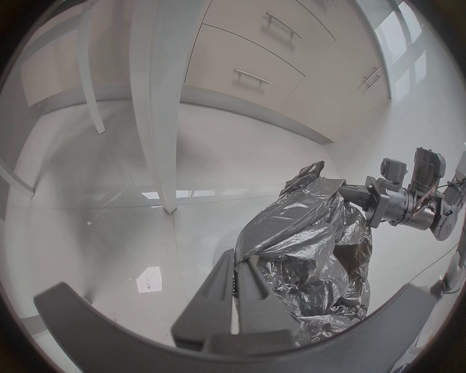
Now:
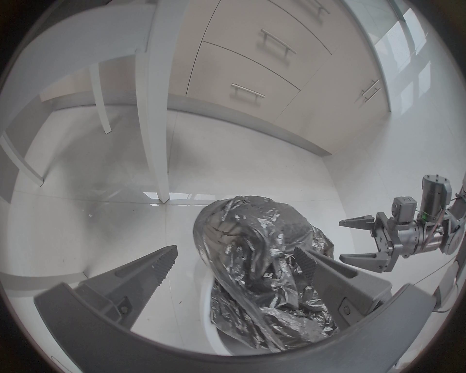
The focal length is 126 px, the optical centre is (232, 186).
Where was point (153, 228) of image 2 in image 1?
[160, 234]
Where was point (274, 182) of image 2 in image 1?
[283, 172]
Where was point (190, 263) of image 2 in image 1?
[206, 268]
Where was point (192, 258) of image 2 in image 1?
[207, 263]
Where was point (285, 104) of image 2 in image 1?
[290, 91]
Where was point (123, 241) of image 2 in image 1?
[128, 253]
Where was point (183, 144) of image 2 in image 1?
[185, 136]
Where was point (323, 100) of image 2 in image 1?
[328, 86]
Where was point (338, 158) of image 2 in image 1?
[341, 146]
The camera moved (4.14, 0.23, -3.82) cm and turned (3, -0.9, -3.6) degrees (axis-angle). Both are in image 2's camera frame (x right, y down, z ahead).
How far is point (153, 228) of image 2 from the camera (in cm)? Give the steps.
Match in image 1: (160, 234)
Lens distortion: too large to triangulate
Depth by eye ~ 29.6 cm
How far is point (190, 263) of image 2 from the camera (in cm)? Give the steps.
Match in image 1: (206, 268)
Lens distortion: too large to triangulate
Depth by eye ~ 29.9 cm
